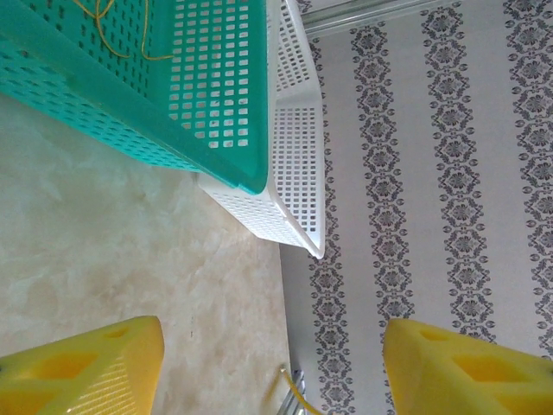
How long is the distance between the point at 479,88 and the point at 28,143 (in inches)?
27.43

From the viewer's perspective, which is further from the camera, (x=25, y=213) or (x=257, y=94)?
(x=257, y=94)

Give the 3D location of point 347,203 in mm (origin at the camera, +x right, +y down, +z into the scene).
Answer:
(158, -14, 699)

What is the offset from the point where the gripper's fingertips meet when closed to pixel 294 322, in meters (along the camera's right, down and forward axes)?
(0.050, 0.209, 0.639)

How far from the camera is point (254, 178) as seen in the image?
11.30 inches

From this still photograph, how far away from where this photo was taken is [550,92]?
582mm

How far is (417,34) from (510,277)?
486 millimetres

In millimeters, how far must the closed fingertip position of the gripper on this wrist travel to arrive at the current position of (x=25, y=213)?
187

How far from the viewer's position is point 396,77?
0.666 meters

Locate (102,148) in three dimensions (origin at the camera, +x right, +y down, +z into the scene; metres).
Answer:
(-0.132, -0.049, 0.264)

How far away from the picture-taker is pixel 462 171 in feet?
2.062

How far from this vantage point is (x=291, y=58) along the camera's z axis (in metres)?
0.575

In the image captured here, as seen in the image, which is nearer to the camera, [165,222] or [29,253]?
[29,253]

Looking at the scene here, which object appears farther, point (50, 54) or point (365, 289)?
point (365, 289)

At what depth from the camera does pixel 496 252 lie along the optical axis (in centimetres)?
61.1

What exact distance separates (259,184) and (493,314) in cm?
56.9

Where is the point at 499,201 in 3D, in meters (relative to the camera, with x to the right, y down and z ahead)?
(0.414, -0.015, 0.609)

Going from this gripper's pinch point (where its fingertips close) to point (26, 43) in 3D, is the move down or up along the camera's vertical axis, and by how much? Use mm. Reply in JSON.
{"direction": "up", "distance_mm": 87}

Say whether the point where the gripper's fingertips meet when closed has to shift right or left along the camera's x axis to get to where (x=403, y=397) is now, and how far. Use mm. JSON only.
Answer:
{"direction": "right", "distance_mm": 32}

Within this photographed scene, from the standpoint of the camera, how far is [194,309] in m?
0.366

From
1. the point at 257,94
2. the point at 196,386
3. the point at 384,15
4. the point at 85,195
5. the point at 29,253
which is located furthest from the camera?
the point at 384,15

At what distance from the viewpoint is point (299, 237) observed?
408mm

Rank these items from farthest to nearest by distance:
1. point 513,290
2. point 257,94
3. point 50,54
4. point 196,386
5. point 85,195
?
point 513,290 > point 196,386 > point 257,94 > point 85,195 > point 50,54

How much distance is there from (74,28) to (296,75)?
426mm

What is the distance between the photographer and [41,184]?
214mm

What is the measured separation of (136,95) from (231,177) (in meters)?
0.098

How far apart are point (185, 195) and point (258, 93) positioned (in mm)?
134
